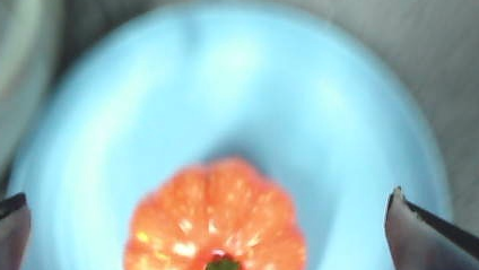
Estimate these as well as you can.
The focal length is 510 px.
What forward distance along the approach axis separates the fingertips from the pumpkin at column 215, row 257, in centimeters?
4.8
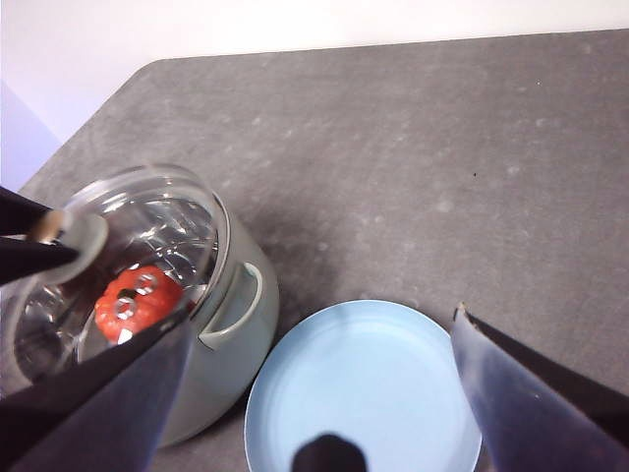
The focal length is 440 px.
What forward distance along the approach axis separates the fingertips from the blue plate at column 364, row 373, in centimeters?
21.7
